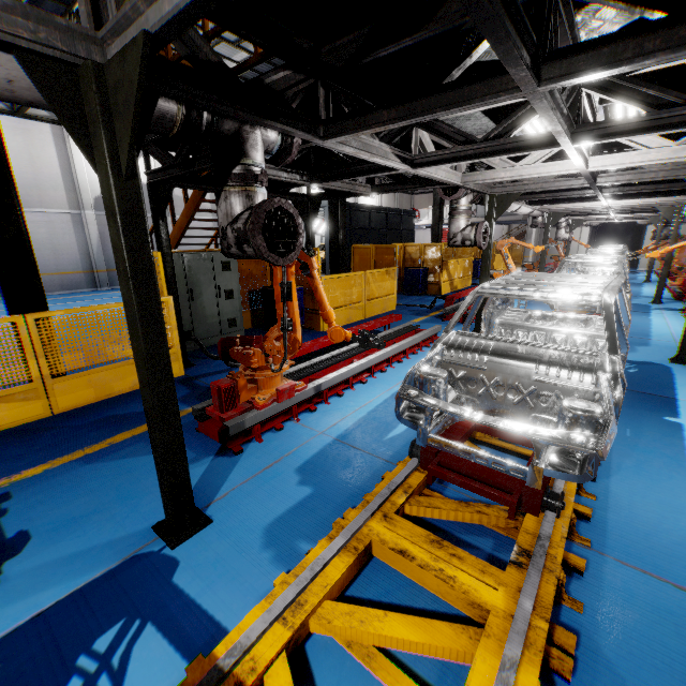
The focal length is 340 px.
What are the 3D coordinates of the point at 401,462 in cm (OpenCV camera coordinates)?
(59, 122, 349)

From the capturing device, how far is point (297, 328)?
4.35 m

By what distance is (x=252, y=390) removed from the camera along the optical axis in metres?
4.45

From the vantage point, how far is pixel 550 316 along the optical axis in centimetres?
605

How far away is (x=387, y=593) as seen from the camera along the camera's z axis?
2.42m

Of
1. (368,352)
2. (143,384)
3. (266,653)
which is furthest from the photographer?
(368,352)

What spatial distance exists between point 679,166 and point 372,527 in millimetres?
8153

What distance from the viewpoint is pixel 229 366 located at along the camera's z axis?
20.9 feet

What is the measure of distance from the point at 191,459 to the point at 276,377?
4.50ft

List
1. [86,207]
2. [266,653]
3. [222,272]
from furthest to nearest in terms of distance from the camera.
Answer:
1. [86,207]
2. [222,272]
3. [266,653]

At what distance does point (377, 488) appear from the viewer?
313cm

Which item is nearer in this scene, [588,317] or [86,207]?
[588,317]

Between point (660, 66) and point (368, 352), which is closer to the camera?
point (660, 66)

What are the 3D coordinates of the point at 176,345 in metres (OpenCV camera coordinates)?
(-3.08, 0.05, 6.33)

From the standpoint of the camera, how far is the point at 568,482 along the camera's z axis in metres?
3.16

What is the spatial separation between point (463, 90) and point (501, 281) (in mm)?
2666

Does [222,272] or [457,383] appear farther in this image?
[222,272]

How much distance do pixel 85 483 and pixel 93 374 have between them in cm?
238

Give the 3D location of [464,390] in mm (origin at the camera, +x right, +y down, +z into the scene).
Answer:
(1333, 523, 3758)

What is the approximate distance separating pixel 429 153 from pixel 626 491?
4.69m

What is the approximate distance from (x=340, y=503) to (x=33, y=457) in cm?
371

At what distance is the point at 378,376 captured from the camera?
6.29 metres

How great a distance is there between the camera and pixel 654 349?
24.7 feet
